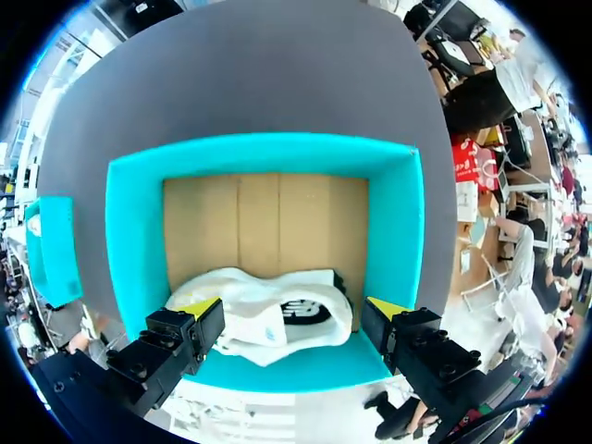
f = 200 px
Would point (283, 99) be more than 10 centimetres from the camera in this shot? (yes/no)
yes
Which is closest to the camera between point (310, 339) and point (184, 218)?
Looks like point (310, 339).
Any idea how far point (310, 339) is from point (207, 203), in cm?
25.2 centimetres or so.
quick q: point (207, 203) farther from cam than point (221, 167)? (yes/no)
yes
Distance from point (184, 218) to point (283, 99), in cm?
My estimate is 27.0 centimetres.
